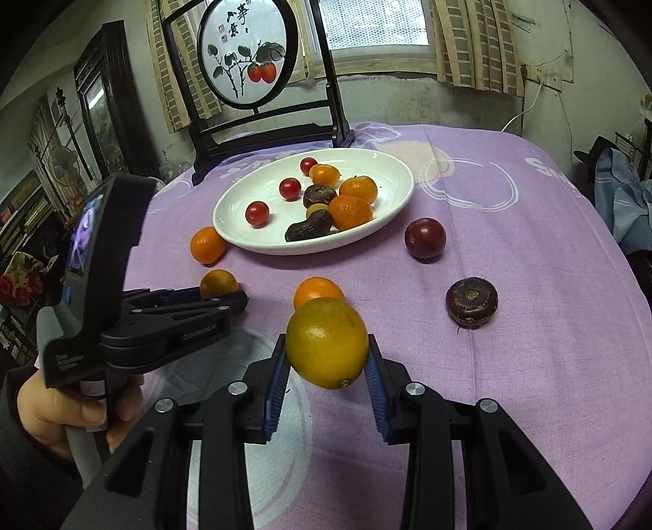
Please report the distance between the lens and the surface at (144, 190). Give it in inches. 3.9
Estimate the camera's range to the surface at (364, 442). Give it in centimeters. 13.0
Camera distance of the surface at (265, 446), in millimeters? 136
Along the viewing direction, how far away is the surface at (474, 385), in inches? 5.4
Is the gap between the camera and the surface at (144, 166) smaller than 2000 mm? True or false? true
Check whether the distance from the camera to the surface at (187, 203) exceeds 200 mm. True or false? true
